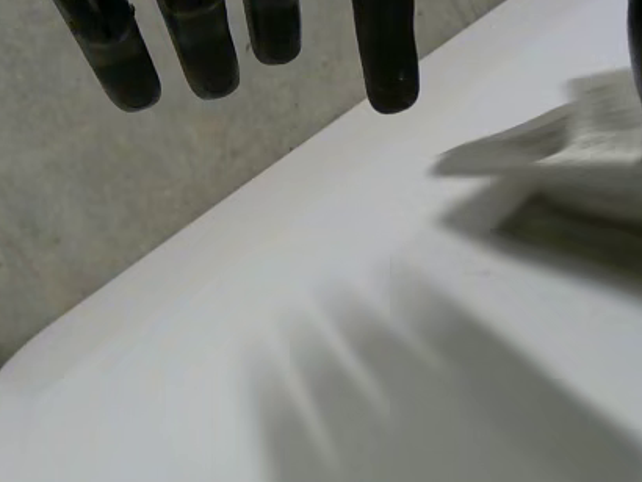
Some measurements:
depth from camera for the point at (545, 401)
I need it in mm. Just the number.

183

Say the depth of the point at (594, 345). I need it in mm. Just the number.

190

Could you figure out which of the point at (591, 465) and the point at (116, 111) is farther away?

point at (116, 111)

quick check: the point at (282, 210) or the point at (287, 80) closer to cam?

point at (282, 210)

